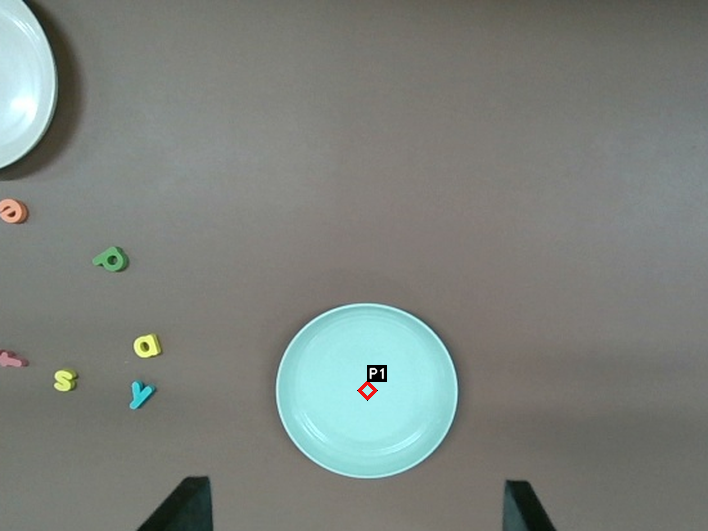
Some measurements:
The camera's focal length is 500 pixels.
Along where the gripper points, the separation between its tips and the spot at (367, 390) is 39 centimetres.
